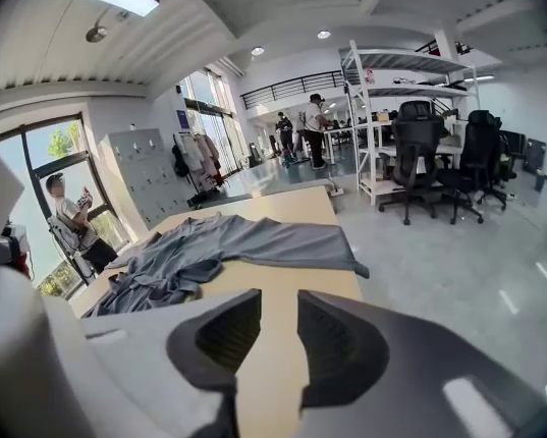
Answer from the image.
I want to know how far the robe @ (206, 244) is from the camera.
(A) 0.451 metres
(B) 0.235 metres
A
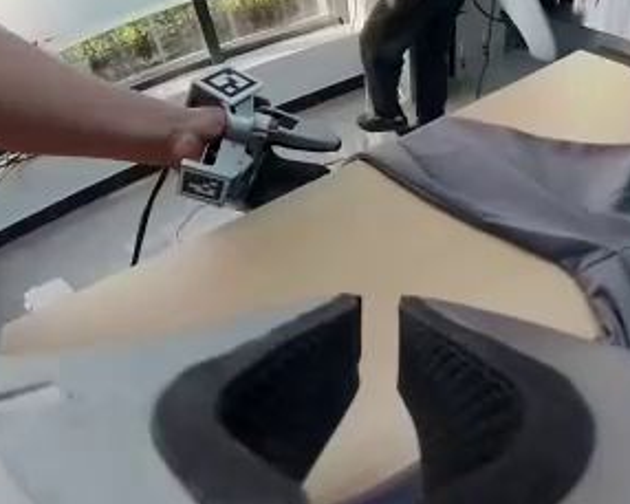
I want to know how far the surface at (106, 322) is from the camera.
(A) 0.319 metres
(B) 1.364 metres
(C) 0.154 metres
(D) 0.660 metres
A
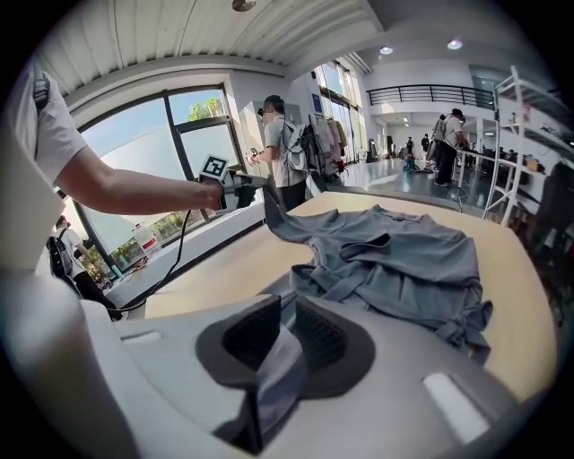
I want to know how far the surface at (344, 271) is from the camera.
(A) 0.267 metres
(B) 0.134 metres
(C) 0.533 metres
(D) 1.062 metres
A
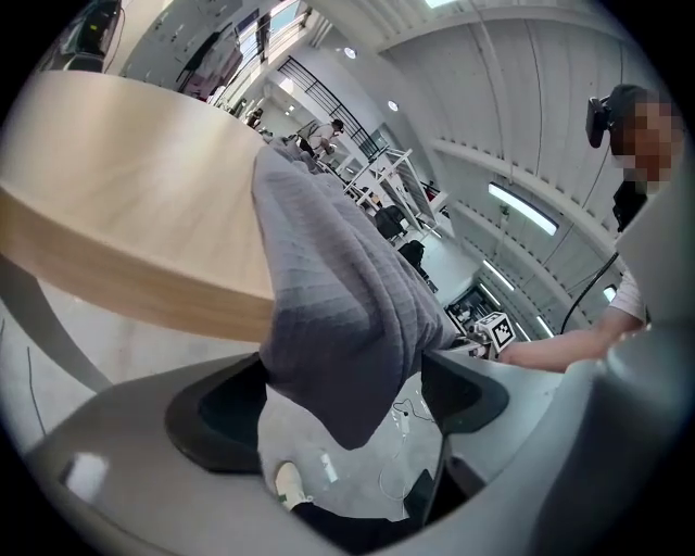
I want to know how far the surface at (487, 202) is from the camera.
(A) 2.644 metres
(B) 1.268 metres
A
